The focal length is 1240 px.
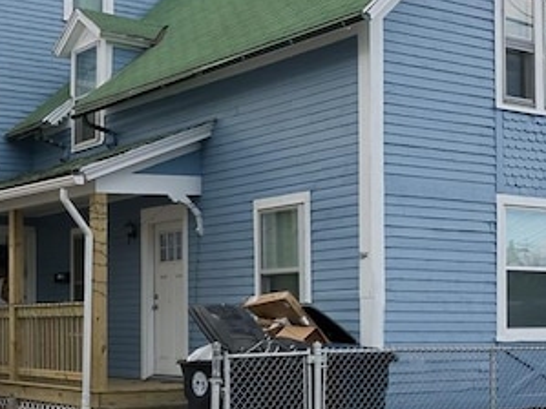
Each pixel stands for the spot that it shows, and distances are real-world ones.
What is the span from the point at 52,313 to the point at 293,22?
4.73 m

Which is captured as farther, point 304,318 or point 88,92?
point 88,92

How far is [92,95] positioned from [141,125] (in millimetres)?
1253

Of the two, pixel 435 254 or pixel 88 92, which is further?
pixel 88 92

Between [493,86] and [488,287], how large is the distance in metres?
2.33

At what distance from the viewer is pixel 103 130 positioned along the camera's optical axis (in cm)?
1761

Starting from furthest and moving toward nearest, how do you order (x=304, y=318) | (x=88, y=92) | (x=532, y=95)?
(x=88, y=92) → (x=532, y=95) → (x=304, y=318)

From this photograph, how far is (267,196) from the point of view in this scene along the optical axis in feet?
47.9

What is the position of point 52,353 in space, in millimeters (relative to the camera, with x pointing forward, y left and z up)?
(15432, 2758, -1860)

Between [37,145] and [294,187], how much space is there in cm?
710

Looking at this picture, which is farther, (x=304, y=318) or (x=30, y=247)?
(x=30, y=247)

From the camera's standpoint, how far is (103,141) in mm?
17777

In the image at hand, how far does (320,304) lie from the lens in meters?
13.9

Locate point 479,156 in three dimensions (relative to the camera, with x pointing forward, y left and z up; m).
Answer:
(14.42, -2.36, 0.56)

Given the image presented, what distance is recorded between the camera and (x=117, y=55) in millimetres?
18436

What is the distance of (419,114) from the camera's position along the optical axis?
13.8 metres

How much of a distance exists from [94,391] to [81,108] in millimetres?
4757

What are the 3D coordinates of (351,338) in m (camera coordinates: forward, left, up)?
(12.79, -0.79, -1.36)

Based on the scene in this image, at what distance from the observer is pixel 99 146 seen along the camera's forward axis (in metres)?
17.8

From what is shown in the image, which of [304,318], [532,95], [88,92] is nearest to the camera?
[304,318]

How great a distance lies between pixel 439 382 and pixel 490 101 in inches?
131

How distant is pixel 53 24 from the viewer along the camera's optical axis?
20.9m

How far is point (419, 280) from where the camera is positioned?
13.7 metres
